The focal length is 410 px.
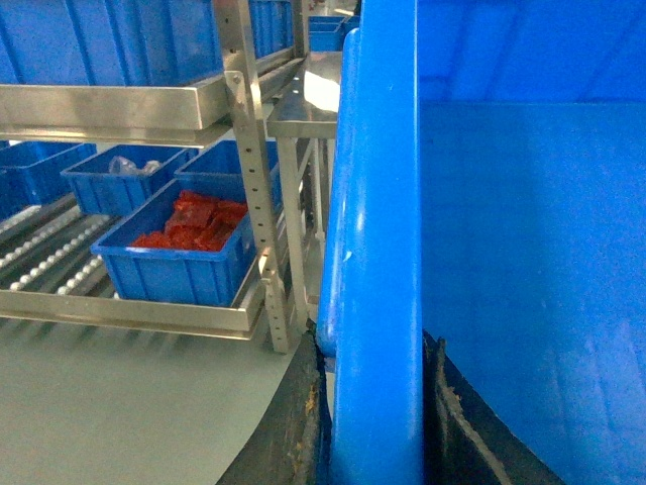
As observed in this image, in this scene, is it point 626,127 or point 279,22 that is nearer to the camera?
point 626,127

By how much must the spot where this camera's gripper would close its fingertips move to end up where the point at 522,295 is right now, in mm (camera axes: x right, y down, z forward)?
(104, 3, 142)

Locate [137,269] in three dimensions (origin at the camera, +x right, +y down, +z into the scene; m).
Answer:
(-0.469, 0.040, 0.977)

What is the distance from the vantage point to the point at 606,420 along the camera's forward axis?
0.691 ft

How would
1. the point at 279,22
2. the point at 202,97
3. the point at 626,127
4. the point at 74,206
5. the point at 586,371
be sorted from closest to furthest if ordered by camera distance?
1. the point at 586,371
2. the point at 626,127
3. the point at 202,97
4. the point at 279,22
5. the point at 74,206

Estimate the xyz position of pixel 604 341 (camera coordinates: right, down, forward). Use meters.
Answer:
(0.154, 0.050, 0.230)

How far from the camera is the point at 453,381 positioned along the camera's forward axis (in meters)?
0.07

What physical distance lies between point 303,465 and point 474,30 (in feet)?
0.82

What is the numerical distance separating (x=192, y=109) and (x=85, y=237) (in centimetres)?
86.1

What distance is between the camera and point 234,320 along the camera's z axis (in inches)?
39.16

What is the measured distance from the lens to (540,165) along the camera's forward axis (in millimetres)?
273

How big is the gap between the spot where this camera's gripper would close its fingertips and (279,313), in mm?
1054

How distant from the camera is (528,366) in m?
0.23

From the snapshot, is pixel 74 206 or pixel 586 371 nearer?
pixel 586 371

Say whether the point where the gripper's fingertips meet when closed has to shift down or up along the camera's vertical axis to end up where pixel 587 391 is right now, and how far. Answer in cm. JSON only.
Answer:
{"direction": "down", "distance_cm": 5.2}

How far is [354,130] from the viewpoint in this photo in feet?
0.30

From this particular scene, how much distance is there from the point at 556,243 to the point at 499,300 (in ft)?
0.18

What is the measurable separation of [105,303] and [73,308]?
9.5 centimetres

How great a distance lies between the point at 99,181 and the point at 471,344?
144.1 centimetres

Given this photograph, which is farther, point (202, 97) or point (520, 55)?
point (202, 97)

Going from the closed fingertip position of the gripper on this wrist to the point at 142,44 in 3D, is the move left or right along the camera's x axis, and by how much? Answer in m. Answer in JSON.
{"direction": "left", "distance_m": 0.319}

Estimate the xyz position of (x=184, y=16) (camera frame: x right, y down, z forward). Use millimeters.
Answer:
(-271, -432, 739)

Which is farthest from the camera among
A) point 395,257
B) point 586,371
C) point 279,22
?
point 279,22

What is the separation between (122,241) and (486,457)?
1.14 meters

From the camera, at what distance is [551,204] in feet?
0.86

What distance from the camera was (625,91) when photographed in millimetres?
274

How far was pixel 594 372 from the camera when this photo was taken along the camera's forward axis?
0.22m
